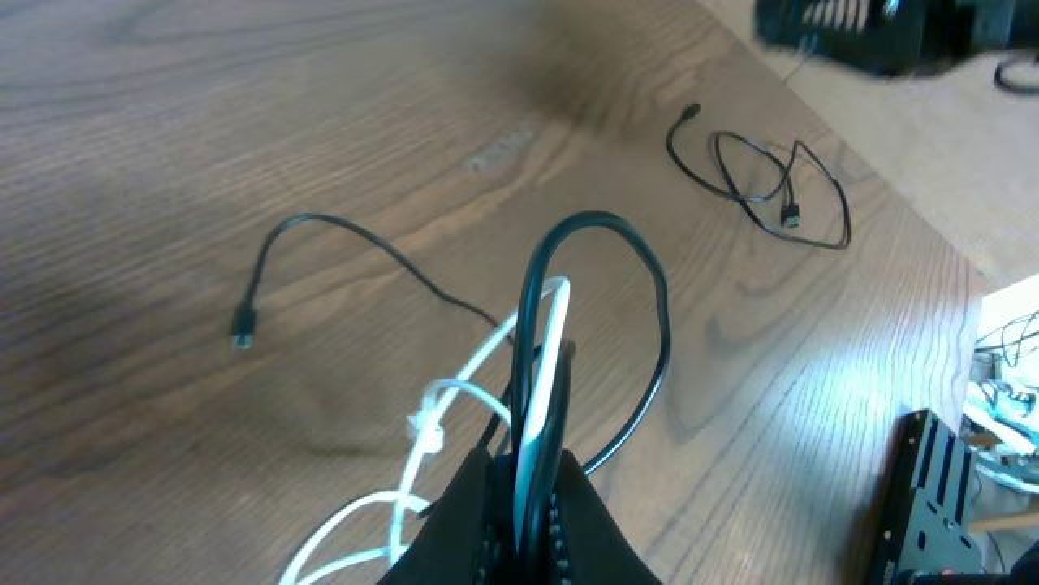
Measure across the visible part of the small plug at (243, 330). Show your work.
Real size ≈ 2.5 cm
Edges: (243, 306), (243, 348)
Size in pixels = 348 - 306 = 42 px
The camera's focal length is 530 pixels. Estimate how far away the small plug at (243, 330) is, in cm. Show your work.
Depth = focal length × real size / size in pixels = 530 × 2.5 / 42 = 31.5 cm
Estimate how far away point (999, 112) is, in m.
0.629
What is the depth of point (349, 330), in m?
0.320
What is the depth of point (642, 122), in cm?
55.0
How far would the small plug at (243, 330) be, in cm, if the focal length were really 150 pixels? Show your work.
Depth = focal length × real size / size in pixels = 150 × 2.5 / 42 = 8.9 cm
